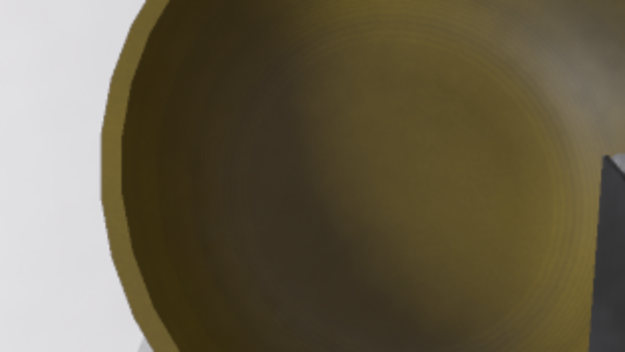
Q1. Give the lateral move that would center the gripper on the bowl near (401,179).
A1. Just about 3 centimeters right.

